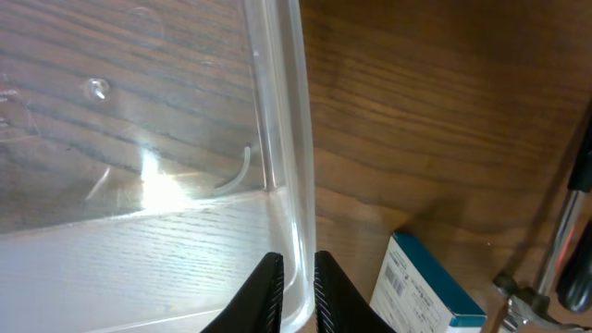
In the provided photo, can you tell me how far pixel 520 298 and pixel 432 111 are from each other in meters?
0.16

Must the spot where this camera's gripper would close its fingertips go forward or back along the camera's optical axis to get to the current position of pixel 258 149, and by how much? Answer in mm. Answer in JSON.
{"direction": "forward", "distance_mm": 93}

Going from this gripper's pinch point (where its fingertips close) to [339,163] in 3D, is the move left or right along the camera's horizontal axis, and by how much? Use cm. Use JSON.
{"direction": "right", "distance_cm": 3.0}

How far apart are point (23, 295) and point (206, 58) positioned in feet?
0.67

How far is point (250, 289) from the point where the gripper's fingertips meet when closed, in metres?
0.03

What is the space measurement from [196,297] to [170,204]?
0.08m

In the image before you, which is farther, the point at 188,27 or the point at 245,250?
the point at 245,250

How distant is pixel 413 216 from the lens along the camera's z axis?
0.22 m

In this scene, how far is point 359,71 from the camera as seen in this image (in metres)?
0.18

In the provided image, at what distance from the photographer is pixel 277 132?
0.609 feet

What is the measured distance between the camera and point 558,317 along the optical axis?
27.7cm

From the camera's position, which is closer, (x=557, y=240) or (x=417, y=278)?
(x=417, y=278)

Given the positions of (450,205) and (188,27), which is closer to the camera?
(188,27)

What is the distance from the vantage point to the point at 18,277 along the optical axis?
0.20m

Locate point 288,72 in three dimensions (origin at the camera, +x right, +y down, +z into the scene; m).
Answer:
(-0.003, -0.054, 0.175)

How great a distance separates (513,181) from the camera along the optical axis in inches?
8.64

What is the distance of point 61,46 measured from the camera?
6.13 inches

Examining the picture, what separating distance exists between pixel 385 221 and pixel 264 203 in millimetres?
89

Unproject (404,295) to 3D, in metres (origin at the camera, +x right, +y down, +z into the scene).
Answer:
(0.073, 0.085, 0.195)

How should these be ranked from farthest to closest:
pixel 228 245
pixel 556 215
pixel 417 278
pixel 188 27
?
pixel 556 215
pixel 228 245
pixel 417 278
pixel 188 27

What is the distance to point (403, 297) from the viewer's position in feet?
0.64

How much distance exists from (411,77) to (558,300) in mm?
255

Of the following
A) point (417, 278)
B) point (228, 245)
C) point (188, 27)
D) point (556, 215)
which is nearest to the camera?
point (188, 27)

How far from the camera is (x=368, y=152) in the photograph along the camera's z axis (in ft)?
0.65

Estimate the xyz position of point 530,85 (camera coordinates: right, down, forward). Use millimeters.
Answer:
(156, -52, 195)

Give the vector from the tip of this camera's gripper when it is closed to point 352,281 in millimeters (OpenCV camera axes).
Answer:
(47, 56, 140)

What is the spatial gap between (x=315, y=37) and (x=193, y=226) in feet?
0.47
